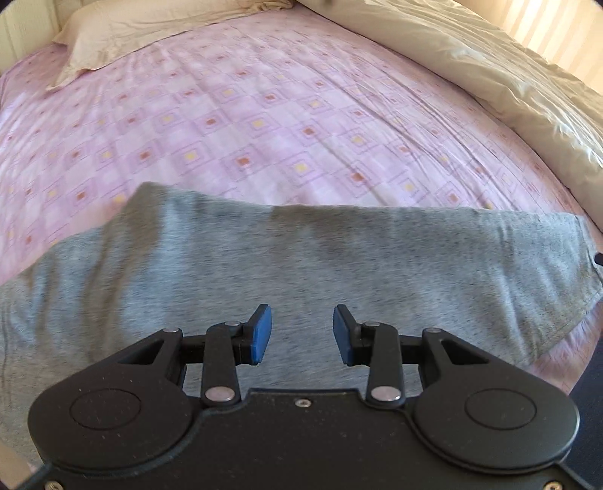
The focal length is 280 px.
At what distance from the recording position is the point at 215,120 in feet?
0.962

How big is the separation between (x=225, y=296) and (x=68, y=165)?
274mm

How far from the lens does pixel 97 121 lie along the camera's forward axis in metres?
0.283

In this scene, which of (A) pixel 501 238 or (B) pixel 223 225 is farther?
(A) pixel 501 238

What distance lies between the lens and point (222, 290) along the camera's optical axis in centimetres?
19.9

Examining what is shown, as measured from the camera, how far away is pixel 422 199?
26.8cm

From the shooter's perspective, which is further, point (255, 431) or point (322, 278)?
point (322, 278)

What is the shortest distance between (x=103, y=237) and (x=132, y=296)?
5.8 centimetres

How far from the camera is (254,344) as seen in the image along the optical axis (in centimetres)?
9.4

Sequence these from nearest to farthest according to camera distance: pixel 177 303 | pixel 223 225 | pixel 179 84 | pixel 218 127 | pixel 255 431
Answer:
pixel 255 431 < pixel 177 303 < pixel 223 225 < pixel 218 127 < pixel 179 84

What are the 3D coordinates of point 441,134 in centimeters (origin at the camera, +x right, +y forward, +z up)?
(18.9, 33.4, 15.2)

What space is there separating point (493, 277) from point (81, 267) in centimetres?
37.6

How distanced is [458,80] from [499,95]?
0.088 m

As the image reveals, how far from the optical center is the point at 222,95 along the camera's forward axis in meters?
0.318

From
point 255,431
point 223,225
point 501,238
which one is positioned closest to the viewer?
point 255,431

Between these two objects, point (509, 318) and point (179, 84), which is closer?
point (509, 318)

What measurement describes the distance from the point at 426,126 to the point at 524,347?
30.3cm

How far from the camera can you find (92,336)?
162 mm

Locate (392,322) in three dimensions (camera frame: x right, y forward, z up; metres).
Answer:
(0.068, 0.205, -0.060)

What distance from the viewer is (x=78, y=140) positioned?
265 mm

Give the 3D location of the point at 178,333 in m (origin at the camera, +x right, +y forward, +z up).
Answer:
(-0.043, 0.086, -0.030)

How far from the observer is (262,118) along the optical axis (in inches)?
11.86

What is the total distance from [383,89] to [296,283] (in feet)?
1.114
